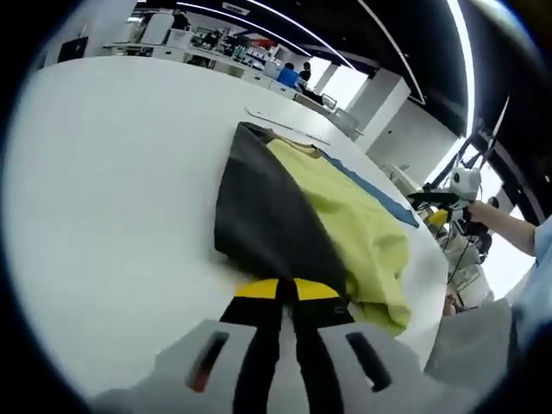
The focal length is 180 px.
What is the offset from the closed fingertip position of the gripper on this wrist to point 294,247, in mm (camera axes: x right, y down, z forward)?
(11, -15, 16)

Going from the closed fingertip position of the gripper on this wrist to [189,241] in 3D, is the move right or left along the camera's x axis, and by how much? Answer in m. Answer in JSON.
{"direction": "left", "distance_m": 0.066}

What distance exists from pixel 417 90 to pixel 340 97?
2.525 meters

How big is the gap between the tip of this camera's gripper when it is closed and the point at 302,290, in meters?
0.033

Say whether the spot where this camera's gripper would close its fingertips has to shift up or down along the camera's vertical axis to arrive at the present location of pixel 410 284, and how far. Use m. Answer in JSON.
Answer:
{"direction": "down", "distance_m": 0.086}

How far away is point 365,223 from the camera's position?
199 mm

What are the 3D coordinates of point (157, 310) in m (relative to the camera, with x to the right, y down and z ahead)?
(-0.073, 0.062, 0.071)

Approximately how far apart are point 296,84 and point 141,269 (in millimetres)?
2917

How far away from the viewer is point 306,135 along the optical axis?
49.1 cm

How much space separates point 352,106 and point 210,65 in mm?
3924

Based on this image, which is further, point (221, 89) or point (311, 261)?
point (221, 89)

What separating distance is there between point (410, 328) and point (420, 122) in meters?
5.561

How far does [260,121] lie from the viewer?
381mm

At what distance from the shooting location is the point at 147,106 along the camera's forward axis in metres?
0.200

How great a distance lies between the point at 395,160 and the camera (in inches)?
169.39

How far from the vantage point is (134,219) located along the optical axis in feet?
0.323

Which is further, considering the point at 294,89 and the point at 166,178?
the point at 294,89

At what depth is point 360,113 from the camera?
155.11 inches

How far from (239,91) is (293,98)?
2247 mm

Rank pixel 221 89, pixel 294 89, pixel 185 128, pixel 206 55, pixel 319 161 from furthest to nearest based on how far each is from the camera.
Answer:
pixel 294 89 > pixel 206 55 > pixel 221 89 > pixel 319 161 > pixel 185 128

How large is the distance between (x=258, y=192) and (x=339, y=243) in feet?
0.300

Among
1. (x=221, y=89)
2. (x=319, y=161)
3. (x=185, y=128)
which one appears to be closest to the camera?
(x=185, y=128)

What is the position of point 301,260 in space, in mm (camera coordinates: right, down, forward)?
(13, 44, 136)

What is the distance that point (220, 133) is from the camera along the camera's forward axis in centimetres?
25.0

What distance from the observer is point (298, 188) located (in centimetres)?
19.8

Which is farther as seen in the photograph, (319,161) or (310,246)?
(319,161)

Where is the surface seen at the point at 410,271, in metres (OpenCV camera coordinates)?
(0.232, 0.127, 0.260)
